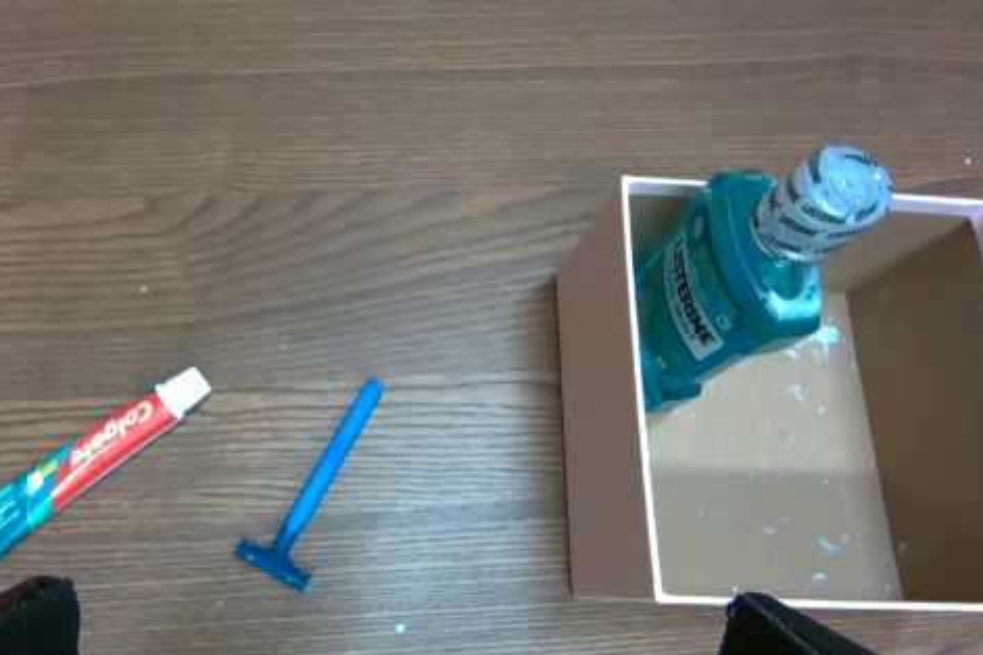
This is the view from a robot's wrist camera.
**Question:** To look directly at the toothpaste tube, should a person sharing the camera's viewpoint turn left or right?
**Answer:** left

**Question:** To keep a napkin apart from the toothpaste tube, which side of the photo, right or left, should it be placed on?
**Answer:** right

